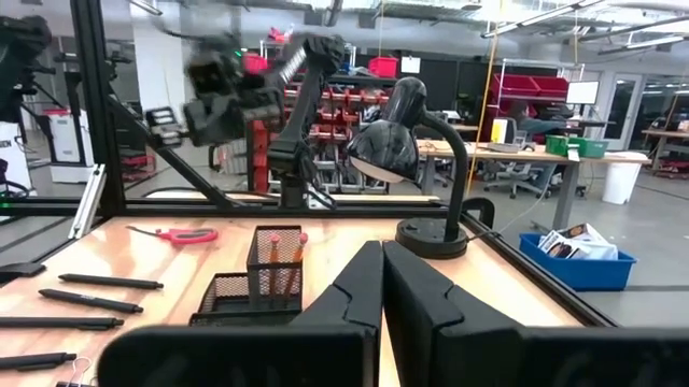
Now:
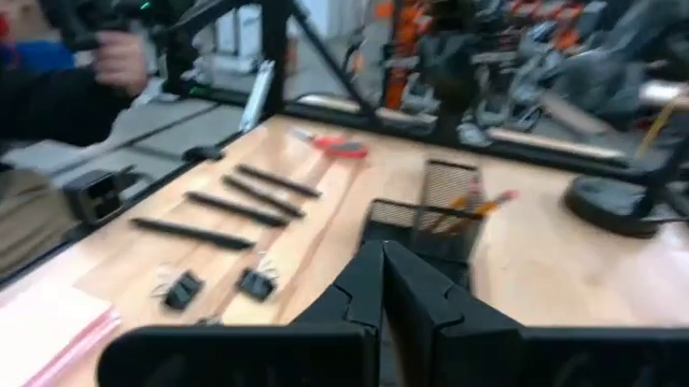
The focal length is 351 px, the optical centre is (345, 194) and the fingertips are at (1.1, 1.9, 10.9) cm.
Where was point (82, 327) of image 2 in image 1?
out of view
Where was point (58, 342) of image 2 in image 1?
out of view
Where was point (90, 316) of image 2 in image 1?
out of view
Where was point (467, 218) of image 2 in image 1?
[290, 269]
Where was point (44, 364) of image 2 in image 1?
out of view
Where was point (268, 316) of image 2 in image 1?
out of view
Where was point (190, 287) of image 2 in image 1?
out of view
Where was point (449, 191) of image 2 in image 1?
[277, 250]
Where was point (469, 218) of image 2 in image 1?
[292, 268]
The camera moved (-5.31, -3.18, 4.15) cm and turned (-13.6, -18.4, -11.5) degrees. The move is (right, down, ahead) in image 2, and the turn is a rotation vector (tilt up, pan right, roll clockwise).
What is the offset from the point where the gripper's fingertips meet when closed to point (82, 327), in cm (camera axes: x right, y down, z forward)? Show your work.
In image 1: out of view, so can't triangulate
Estimated depth ≈ 25.8 cm
Right of the camera ≈ -19.7 cm
Down from the camera ≈ 9.9 cm
From the fingertips = (right, down, depth) − fingertips = (-19.7, 9.9, 25.8) − (1.1, 1.9, 10.9) = (-20.8, 8.0, 14.9) cm
If I closed now, would that point be between the fingertips? no
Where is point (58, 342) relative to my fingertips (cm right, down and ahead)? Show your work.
In image 1: out of view, so can't triangulate
Estimated depth ≈ 24.7 cm
Right of the camera ≈ -20.5 cm
Down from the camera ≈ 10.5 cm
From the fingertips = (right, down, depth) − fingertips = (-20.5, 10.5, 24.7) − (1.1, 1.9, 10.9) = (-21.6, 8.6, 13.8) cm
If I closed now, would that point be between the fingertips? no
